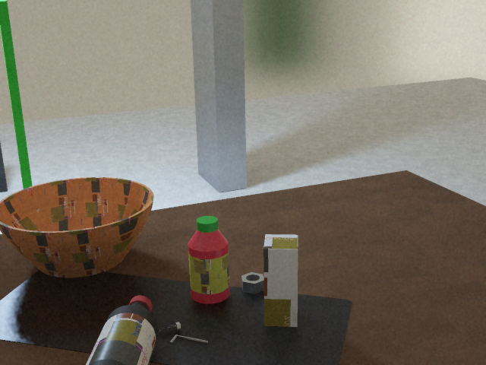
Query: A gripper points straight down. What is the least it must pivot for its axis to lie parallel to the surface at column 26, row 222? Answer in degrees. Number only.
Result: 30
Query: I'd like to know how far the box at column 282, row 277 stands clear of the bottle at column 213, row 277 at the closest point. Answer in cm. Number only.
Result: 6.3
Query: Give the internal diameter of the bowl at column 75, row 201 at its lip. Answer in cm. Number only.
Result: 24.2
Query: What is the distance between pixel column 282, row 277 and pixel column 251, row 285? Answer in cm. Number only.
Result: 11.5
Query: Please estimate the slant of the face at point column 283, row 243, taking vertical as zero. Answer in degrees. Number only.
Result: 90
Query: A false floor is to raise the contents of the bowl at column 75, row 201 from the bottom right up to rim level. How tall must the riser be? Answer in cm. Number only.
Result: 9.5
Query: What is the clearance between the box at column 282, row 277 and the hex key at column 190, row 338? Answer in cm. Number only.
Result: 8.0
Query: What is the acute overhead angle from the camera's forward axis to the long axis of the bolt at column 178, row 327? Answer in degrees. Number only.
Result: 68
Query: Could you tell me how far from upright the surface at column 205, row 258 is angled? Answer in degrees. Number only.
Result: 0
